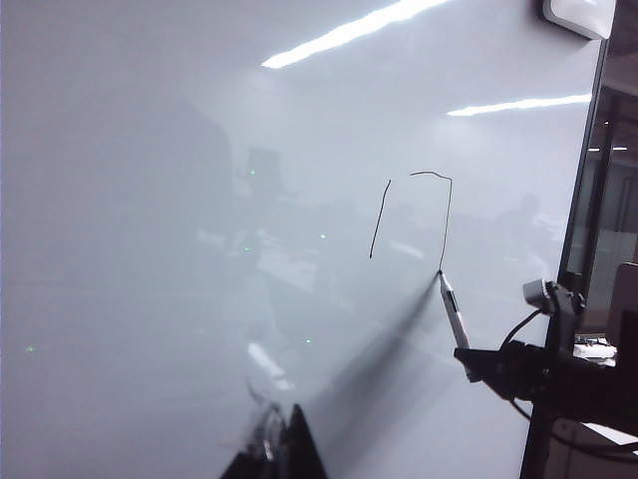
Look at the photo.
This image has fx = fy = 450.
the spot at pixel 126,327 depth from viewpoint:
0.415 m
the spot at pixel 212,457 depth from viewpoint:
0.473 m
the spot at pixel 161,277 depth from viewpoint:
0.421 m
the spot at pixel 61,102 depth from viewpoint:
0.362 m
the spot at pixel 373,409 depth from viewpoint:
0.556 m
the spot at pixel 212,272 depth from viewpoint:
0.442 m
